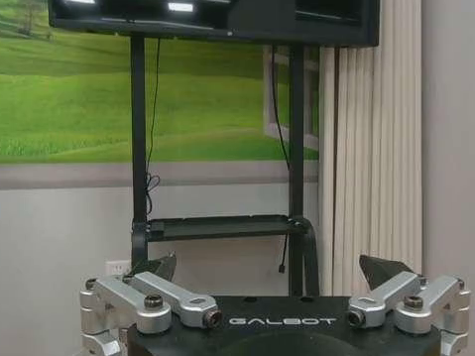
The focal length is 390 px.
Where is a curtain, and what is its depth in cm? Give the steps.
Position in the image: (369, 131)
Edge pixels: (320, 114), (421, 114)
Size in pixels = 421 - 320 = 101 px
Physical size ~ 36.9 cm
Distance = focal length * physical size / size in pixels = 390 * 36.9 / 101 = 142.5 cm
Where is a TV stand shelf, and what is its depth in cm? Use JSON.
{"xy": [220, 226], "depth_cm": 119.9}
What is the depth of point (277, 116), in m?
1.42
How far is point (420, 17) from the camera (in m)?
1.35
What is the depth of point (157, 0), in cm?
107.4
